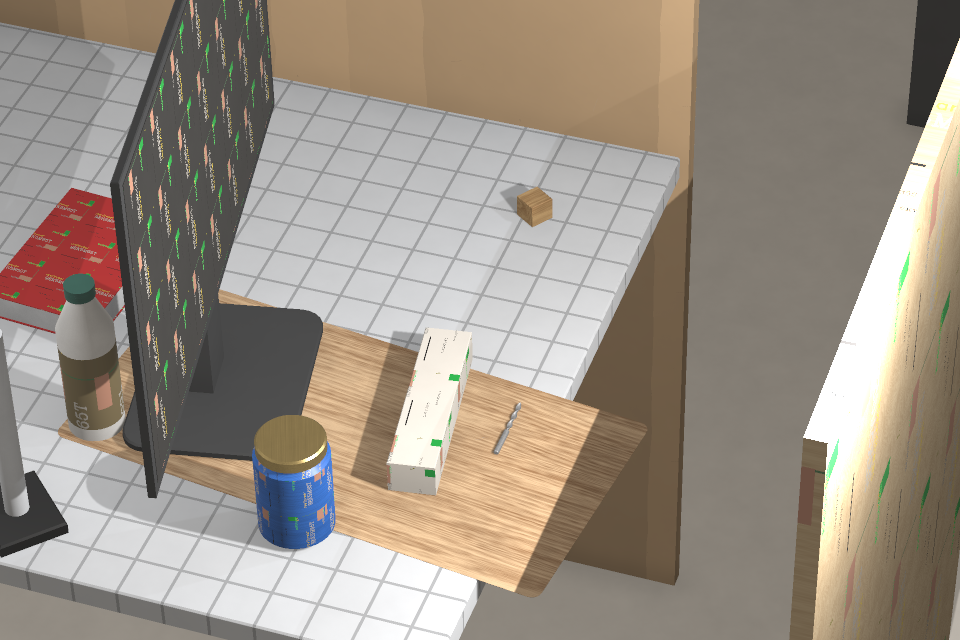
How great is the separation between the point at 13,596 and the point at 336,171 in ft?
2.588

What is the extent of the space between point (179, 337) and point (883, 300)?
66.7 cm

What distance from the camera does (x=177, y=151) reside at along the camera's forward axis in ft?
9.234

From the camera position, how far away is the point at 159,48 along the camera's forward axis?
8.989 feet

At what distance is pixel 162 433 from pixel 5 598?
3.505ft

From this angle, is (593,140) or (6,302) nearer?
(6,302)

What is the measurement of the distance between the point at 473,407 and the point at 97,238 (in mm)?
458

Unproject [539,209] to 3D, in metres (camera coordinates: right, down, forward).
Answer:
(0.063, -0.116, 3.308)

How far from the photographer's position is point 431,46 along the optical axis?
3.420m

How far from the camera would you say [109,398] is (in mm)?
3053

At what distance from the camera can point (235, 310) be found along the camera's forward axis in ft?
10.531

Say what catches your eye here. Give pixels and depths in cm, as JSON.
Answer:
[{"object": "monitor", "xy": [190, 242], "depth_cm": 290.1}, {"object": "block", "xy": [534, 206], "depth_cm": 330.2}]

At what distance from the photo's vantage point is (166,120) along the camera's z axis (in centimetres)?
275.9

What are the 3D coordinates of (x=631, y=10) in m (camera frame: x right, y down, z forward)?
(0.159, -0.325, 3.298)

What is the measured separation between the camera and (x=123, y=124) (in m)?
3.464

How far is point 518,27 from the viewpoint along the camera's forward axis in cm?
336.3

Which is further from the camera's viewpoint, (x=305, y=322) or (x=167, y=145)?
(x=305, y=322)

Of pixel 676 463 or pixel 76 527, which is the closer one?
pixel 76 527
